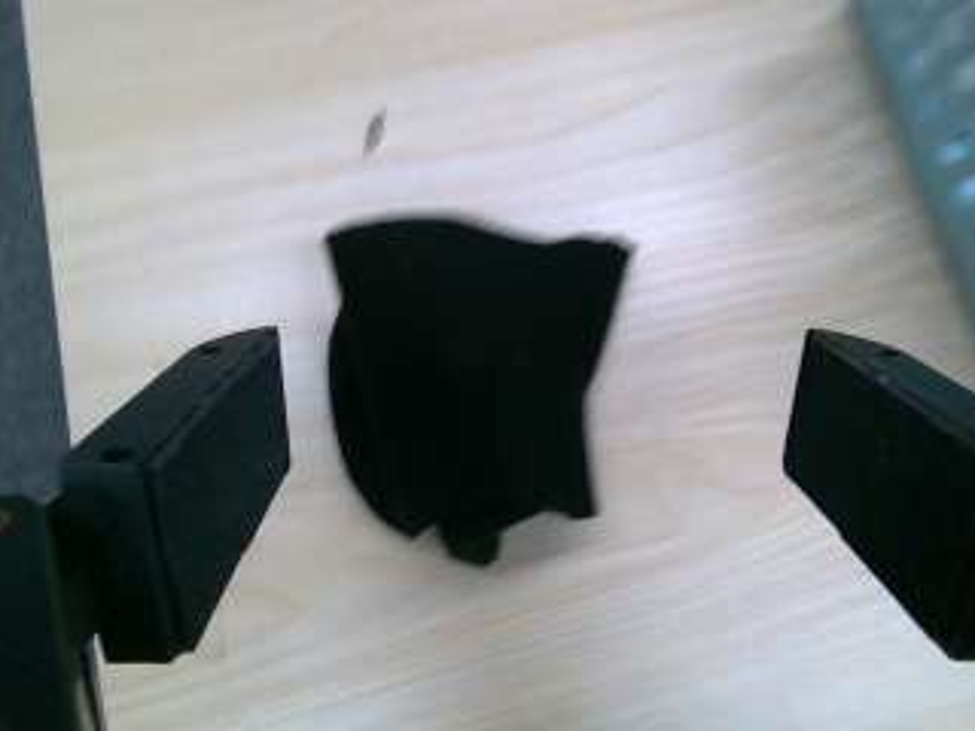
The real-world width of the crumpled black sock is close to 7.9 cm.
